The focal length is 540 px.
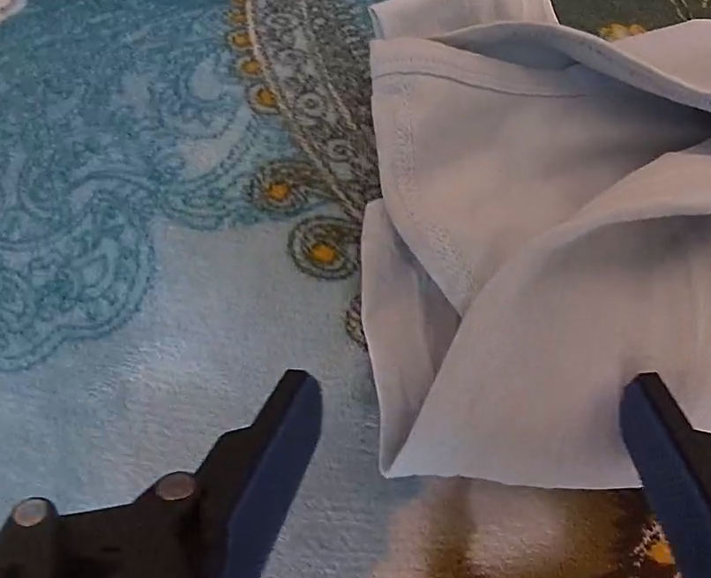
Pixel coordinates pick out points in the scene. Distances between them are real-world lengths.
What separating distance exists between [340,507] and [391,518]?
1.3cm

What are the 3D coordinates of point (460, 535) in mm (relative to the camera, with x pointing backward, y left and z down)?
(-129, -24, 64)

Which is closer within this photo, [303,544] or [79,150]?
[303,544]

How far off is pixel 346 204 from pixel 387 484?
85mm

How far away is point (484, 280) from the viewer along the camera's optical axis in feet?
0.440

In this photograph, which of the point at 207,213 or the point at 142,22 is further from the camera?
the point at 142,22

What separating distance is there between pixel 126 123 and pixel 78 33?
64 millimetres

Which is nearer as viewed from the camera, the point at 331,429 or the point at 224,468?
the point at 224,468

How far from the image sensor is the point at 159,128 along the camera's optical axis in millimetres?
174

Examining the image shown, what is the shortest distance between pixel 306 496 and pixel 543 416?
63 millimetres

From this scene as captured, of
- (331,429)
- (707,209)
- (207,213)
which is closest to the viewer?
(707,209)

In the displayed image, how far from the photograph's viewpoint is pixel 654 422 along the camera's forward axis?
8.6cm

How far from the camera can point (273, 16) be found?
0.662 feet

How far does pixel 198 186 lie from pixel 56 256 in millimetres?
52

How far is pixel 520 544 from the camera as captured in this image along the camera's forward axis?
128mm

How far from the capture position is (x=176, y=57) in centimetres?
18.8

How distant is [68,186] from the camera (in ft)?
0.530

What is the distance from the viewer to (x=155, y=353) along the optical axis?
144mm

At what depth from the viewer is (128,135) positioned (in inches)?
6.76

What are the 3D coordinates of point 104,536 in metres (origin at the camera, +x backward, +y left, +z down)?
(-0.076, 0.043, 0.041)

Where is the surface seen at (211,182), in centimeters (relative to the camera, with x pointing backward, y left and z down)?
(-16.8, 4.7, -3.3)

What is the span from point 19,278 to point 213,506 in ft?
0.375

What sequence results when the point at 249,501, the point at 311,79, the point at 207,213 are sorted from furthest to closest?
1. the point at 311,79
2. the point at 207,213
3. the point at 249,501
